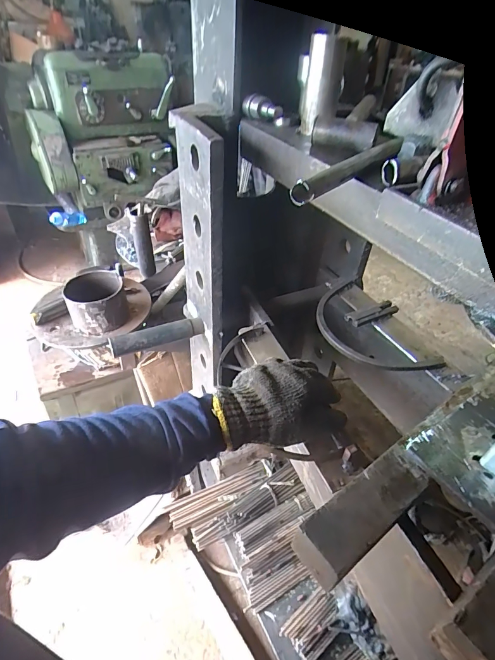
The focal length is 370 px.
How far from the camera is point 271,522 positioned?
88.5 centimetres

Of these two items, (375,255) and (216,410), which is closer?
(216,410)

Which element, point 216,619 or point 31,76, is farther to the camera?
point 31,76

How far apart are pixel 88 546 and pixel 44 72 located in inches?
81.71

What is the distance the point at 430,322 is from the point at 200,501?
174.5cm

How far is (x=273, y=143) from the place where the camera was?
44.6cm

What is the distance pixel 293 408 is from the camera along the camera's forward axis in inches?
15.88

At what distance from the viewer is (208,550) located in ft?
3.948

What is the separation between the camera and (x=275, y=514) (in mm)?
901

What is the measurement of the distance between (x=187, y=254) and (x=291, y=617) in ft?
2.517

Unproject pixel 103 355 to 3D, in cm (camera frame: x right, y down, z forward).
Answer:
(-42.8, 7.6, 109.5)

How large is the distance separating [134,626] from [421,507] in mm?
1024

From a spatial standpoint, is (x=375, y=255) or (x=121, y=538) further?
(x=375, y=255)

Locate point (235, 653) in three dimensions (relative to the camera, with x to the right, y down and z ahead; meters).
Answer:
(-0.034, 0.888, 1.010)

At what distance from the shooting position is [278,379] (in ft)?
1.407

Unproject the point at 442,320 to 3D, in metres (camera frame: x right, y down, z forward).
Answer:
(1.128, -0.057, 2.126)

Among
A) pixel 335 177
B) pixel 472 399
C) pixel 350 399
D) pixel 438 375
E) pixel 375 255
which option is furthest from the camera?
pixel 375 255

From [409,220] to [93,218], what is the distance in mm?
2411

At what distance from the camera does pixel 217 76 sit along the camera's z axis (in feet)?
1.729

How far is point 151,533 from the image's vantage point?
1239 mm

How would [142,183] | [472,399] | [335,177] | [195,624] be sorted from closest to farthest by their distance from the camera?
1. [335,177]
2. [472,399]
3. [195,624]
4. [142,183]

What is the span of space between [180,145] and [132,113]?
1833mm

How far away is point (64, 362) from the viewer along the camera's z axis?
112.5 cm
